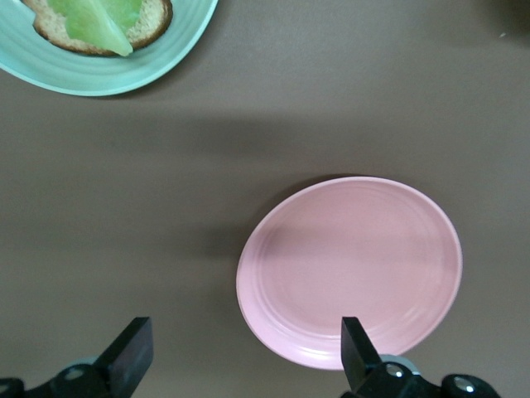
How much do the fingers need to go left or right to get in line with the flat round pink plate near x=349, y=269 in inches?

right 3.4

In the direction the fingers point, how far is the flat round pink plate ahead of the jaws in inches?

5.5

